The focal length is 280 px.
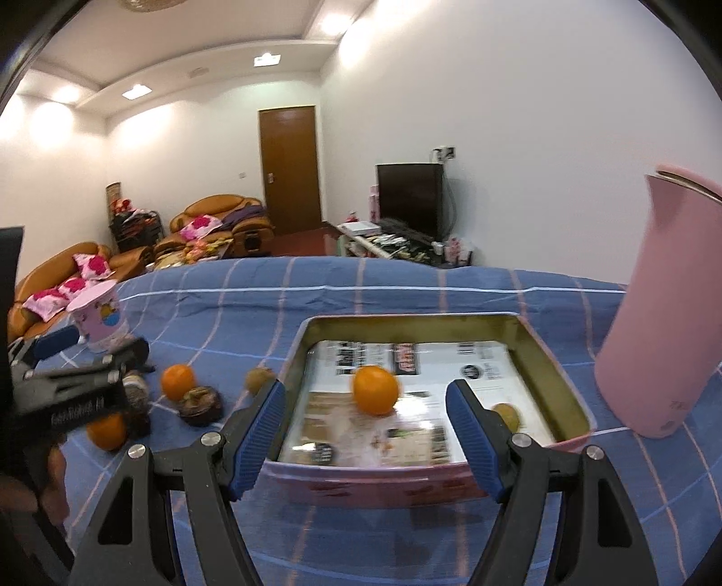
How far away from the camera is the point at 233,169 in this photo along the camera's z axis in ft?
11.20

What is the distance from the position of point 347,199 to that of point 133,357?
132.91 inches

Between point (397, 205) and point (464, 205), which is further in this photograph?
point (397, 205)

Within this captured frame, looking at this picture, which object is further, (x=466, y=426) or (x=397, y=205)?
(x=397, y=205)

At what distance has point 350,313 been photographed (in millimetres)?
295

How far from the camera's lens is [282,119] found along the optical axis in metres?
3.36

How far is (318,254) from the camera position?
320.7cm

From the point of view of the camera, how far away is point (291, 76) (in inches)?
120.89

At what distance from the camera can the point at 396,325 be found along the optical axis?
0.25 meters

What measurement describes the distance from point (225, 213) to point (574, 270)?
380.0cm

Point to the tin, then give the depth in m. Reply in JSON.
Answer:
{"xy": [535, 368], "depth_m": 0.199}

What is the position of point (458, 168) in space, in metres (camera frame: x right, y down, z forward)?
(0.539, -0.809, 1.363)

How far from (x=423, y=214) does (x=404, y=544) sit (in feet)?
5.37

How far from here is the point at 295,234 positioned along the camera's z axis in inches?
162.99

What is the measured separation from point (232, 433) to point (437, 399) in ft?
0.57

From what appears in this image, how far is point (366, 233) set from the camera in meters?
2.05

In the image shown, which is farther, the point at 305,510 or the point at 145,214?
the point at 145,214

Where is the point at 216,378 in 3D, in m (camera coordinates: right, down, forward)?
(-0.146, 0.067, 0.242)
